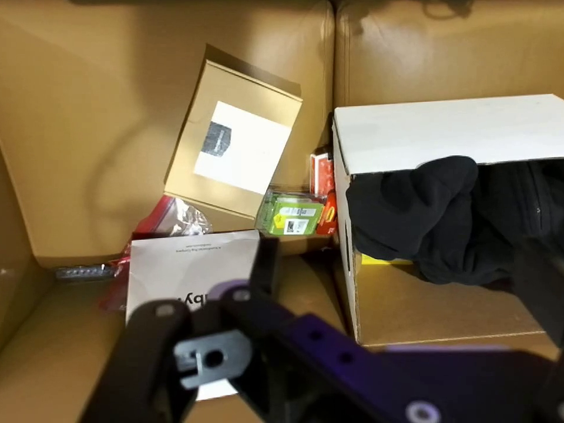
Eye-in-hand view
How do point (240, 405) and the green pack at (296, 211) compare, which is closer to the camera? If it isn't there, say 'None'.
=> It's point (240, 405).
